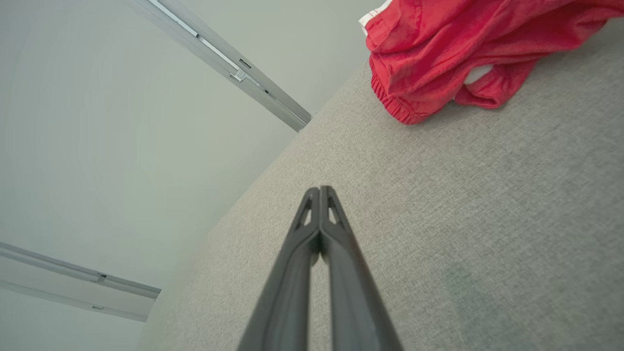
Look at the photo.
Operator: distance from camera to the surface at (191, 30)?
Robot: About 22.6 inches.
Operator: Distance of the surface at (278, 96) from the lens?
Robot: Its depth is about 27.5 inches.
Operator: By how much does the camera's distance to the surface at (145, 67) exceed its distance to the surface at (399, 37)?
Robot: The gap is 16.3 inches.
